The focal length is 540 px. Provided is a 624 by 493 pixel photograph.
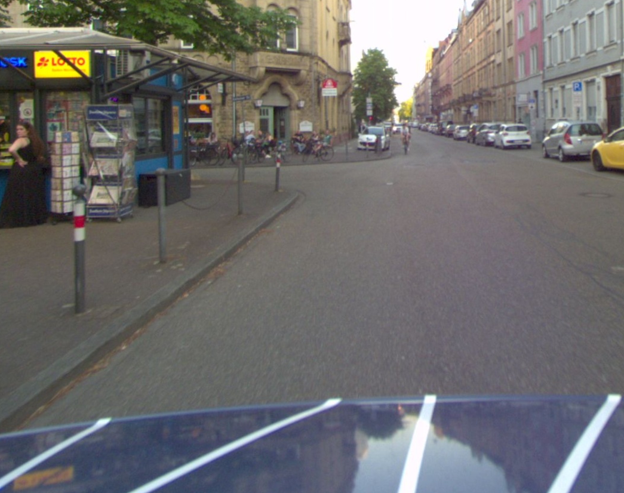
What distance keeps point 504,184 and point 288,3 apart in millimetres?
17950

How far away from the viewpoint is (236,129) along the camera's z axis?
27.5 metres

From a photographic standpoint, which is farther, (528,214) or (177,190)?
(177,190)

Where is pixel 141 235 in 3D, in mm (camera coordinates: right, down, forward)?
(-2401, -240, 8963)

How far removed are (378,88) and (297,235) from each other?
60.1m

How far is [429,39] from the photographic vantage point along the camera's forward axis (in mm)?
43244

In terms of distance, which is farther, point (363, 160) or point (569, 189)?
point (363, 160)

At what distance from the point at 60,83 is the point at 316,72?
2175 centimetres

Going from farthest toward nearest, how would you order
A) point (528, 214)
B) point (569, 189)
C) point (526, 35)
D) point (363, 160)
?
point (526, 35) → point (363, 160) → point (569, 189) → point (528, 214)

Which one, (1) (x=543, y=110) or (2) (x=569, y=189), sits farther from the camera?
(1) (x=543, y=110)

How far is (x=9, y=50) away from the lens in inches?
338

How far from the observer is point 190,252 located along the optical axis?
7781 mm

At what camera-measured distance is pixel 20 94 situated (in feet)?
30.5

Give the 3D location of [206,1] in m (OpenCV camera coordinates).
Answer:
(-2.75, -6.42, 14.27)

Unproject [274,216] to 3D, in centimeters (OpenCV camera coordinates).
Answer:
(-57, -55, 1018)

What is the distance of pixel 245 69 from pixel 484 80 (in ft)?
137

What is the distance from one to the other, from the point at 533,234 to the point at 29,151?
7541 millimetres

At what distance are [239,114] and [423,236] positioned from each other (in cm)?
2089

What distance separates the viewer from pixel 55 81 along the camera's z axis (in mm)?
9206

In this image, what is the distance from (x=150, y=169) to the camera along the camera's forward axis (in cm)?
1140

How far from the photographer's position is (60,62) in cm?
903

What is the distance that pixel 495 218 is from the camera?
29.3ft

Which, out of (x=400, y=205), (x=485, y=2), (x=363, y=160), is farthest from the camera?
(x=485, y=2)
